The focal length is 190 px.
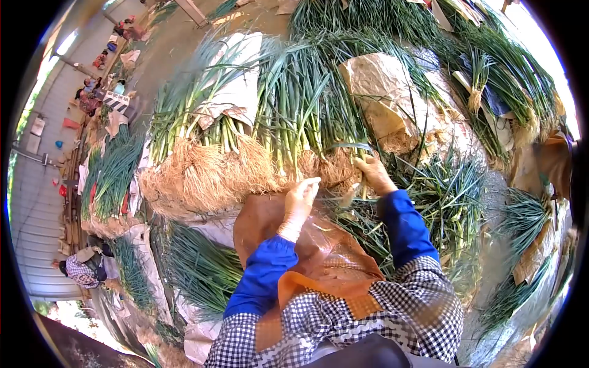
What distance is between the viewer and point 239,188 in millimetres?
529

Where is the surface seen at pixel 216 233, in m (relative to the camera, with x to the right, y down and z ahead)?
(-0.427, 0.248, 0.916)

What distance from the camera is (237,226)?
2.118 feet

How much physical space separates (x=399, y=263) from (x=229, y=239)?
2.686 ft

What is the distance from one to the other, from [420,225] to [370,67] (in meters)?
0.632

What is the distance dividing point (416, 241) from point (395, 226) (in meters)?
0.069

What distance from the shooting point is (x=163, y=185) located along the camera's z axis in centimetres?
47.2

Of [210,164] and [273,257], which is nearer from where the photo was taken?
[273,257]

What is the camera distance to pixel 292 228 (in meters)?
0.438

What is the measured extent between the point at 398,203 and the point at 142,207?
1820 millimetres

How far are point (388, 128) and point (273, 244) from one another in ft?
1.764

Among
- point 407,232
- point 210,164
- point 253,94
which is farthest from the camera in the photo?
point 253,94

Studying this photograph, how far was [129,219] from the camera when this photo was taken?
1160 mm

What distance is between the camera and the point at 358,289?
291mm

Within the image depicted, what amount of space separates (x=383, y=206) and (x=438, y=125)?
1.546 feet

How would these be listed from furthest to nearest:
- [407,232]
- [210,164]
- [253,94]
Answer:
[253,94] > [210,164] > [407,232]

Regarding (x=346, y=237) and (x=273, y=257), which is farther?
(x=346, y=237)

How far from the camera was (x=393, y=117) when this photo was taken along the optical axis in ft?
1.867

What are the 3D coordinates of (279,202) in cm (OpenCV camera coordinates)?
(-5.1, 4.6, 54.2)

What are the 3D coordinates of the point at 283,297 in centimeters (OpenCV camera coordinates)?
(-2.3, 19.7, 29.3)

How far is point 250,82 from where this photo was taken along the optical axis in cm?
51.7

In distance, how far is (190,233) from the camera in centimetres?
94.2

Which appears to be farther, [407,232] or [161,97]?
[161,97]
